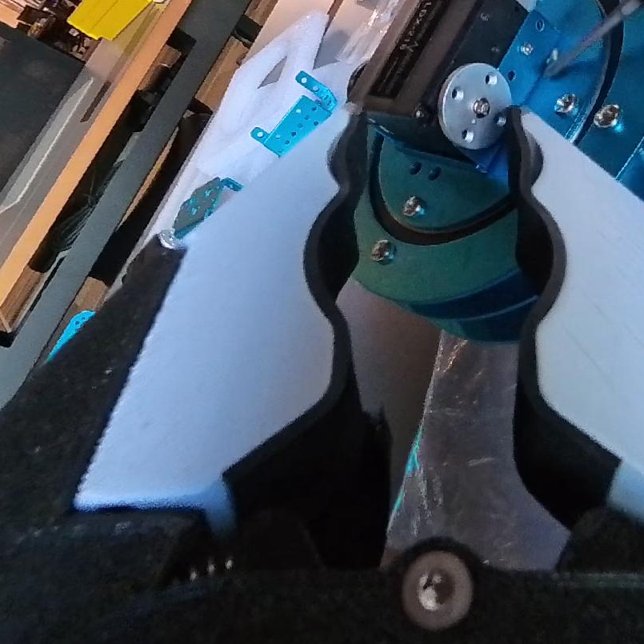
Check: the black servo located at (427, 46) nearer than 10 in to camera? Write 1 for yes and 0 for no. 1
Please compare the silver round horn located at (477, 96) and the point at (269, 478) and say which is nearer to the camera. the point at (269, 478)
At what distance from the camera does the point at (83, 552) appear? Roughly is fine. 3 in
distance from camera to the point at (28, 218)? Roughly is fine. 47 in
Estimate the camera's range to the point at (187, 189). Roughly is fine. 23 in
